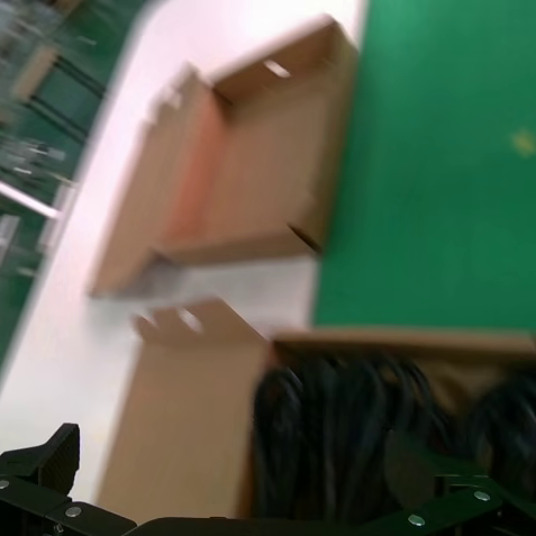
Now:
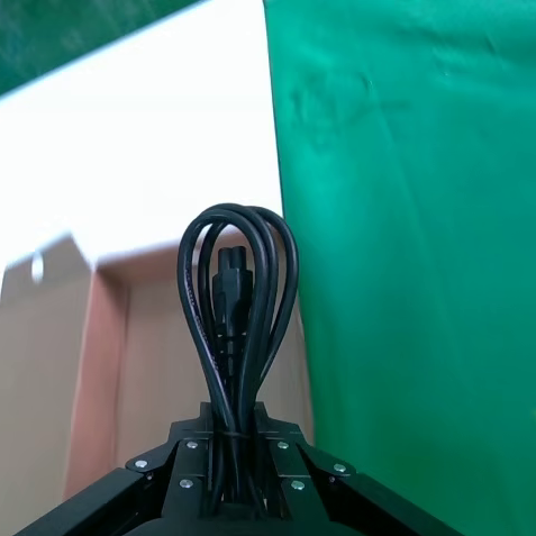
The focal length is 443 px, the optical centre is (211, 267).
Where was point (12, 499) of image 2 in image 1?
[132, 222]
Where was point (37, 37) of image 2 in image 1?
out of view
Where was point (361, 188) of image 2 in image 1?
out of view
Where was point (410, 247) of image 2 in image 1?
[437, 31]
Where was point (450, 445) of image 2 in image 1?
[418, 171]
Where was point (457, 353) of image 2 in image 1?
[448, 106]
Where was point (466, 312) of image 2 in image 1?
[466, 74]
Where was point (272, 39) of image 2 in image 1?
out of view
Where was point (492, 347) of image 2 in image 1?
[478, 96]
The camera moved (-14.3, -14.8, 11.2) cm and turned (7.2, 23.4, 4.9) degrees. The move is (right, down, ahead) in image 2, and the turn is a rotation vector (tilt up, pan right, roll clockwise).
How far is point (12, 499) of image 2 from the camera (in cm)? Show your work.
Same point in image 1: (132, 222)
Lens distortion: small
Without the rotation = (132, 222) rotated by (-7.2, -23.4, -4.9) degrees = (-83, 292)
Parallax in y = 292 - 499 = -207 px
Pixels from centre = 292 - 267 = 25 px
Depth = (focal length × move down - pixels from centre × move ahead) / parallax = (443 × (-14.8) - 25 × 11.2) / (-207) = (-6556.4 - 280) / (-207) = -6836.4 / (-207) = 33.0 cm
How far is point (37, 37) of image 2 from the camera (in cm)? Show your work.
Same point in image 1: out of view, so can't triangulate
Depth ≈ 255.9 cm
